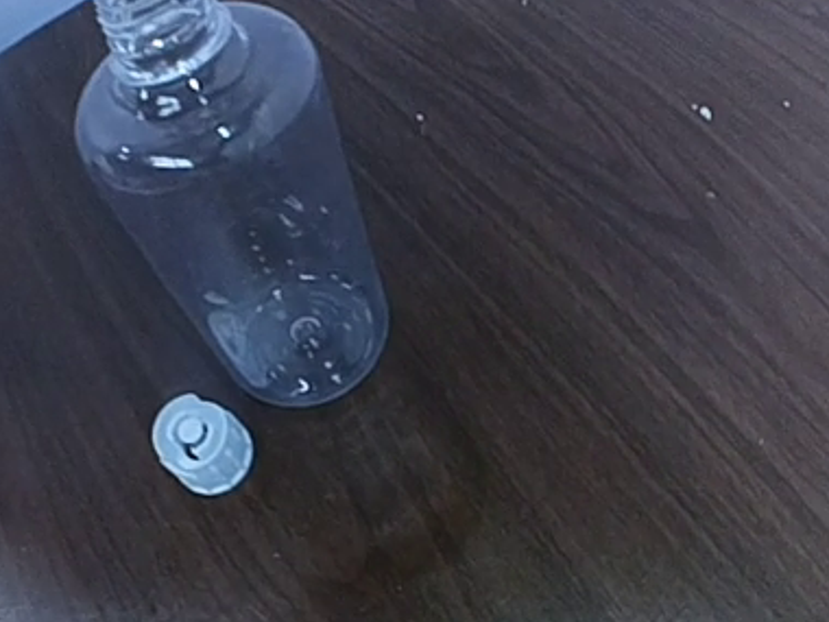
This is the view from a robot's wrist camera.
Edge to edge, the white cap spans 40 mm.
From where the picture was taken, the white cap is about 252 mm away.
